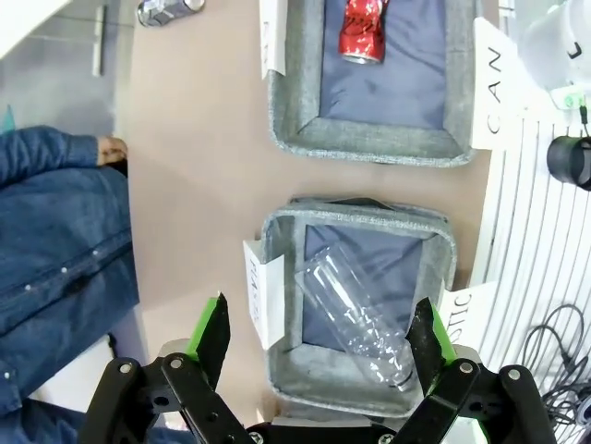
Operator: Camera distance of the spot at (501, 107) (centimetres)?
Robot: approx. 28.5cm
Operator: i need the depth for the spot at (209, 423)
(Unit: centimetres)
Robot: approx. 7.3cm
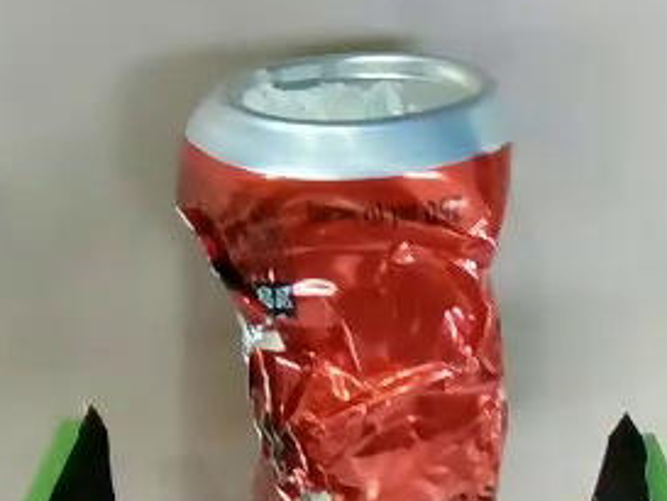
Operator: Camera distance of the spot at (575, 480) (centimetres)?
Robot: approx. 19.9cm
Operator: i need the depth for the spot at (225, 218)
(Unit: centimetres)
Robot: approx. 12.7cm
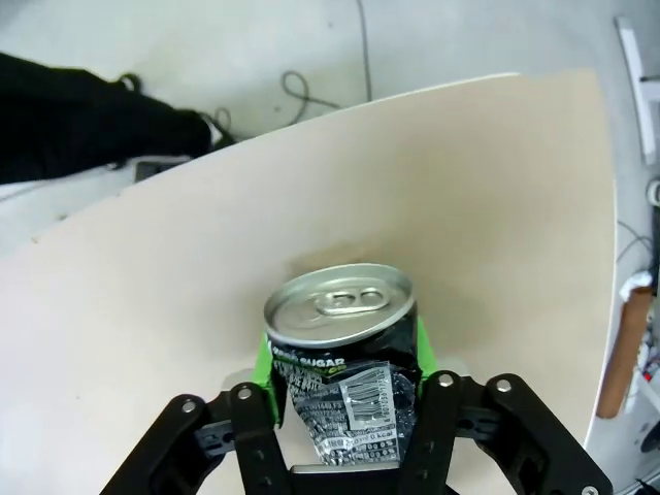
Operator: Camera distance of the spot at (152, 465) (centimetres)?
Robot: approx. 7.7cm
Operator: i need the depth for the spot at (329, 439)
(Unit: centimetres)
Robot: approx. 12.1cm
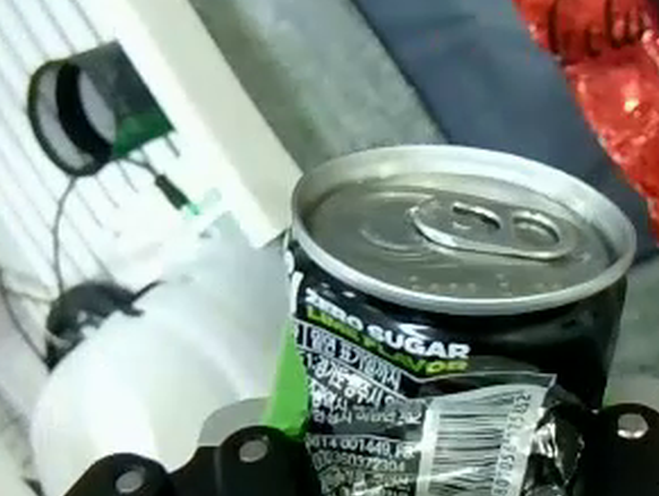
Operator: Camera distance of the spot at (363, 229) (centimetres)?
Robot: approx. 12.1cm
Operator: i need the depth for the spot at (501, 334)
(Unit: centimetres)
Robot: approx. 10.7cm
